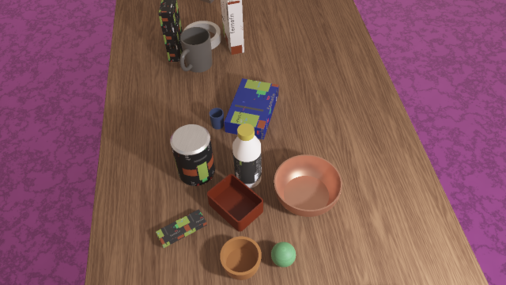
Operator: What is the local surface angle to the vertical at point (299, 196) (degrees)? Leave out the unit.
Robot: 90
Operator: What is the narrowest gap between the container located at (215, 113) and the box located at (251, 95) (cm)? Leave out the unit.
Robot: 0.7
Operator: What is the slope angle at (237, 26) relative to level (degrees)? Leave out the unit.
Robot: 90
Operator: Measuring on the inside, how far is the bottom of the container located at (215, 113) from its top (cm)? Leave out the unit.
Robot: 3.3
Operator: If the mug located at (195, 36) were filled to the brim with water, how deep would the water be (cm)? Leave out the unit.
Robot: 7.9
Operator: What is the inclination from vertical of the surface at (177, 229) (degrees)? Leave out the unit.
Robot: 90
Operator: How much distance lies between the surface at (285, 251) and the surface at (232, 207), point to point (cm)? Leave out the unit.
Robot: 15.1
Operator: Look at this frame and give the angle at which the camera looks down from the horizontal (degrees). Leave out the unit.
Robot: 51
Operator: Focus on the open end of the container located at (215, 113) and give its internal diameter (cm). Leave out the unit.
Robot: 2.7
